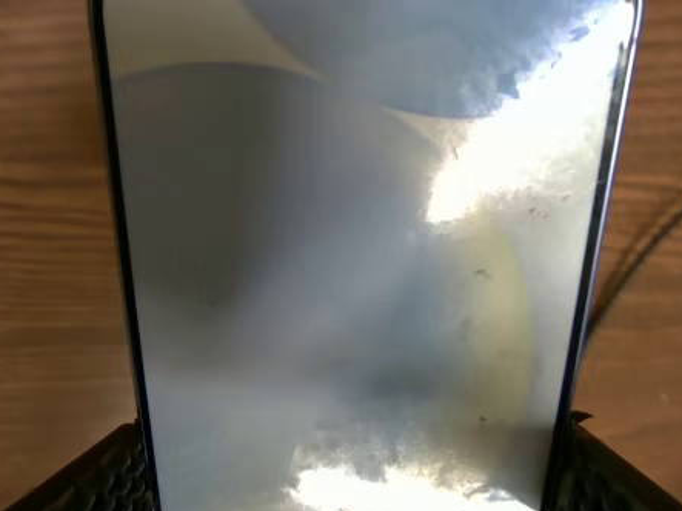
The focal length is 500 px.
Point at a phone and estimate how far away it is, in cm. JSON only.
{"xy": [362, 143], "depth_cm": 7.6}
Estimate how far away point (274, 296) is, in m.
0.083
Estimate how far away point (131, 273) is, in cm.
8.0
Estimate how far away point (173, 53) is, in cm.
7.2
